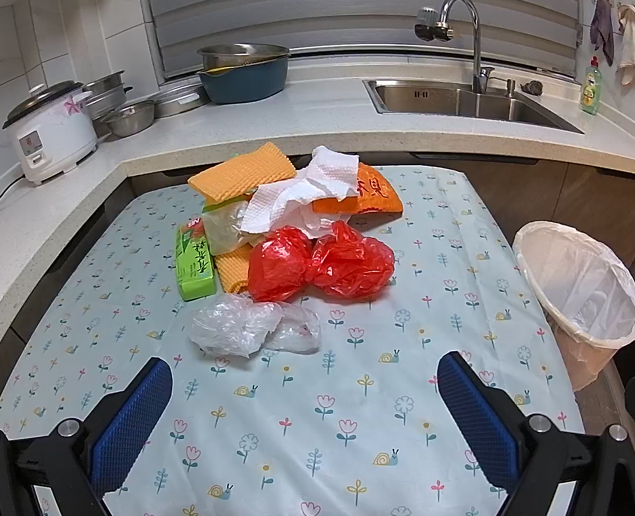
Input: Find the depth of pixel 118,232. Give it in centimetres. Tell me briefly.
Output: 52.3 cm or so.
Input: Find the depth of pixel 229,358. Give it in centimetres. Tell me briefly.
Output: 30.3 cm or so.
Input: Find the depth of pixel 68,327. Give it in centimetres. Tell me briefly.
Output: 34.8 cm or so.
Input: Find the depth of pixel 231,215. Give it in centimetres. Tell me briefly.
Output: 37.0 cm or so.
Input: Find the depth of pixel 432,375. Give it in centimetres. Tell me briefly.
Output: 26.9 cm or so.
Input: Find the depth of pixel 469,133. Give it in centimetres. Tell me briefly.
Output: 54.5 cm or so.
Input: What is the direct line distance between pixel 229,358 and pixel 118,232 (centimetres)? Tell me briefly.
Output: Around 38.7 cm.
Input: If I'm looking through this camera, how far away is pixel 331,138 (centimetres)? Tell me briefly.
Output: Estimated at 57.0 cm.
